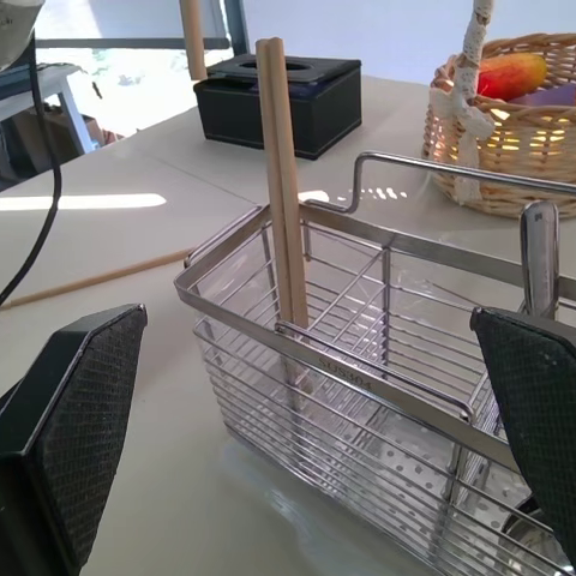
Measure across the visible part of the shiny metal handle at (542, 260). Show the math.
True size ≈ 1.4 cm
Edge pixels: (521, 260), (558, 260)
Size in the image = 558 - 521 = 37 px
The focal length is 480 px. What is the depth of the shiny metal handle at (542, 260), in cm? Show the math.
Distance = focal length * true size / size in the image = 480 * 1.4 / 37 = 18.2 cm
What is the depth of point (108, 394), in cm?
8.0
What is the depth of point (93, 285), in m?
0.468
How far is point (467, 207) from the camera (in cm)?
46.9
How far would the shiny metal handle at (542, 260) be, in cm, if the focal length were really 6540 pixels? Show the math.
Distance = focal length * true size / size in the image = 6540 * 1.4 / 37 = 247.5 cm
